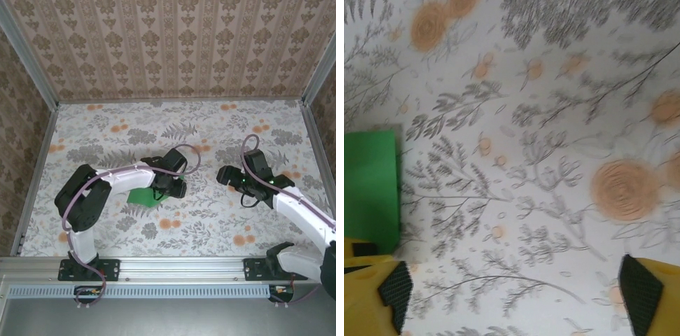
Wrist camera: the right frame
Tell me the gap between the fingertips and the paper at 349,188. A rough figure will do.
Distance is 24cm.

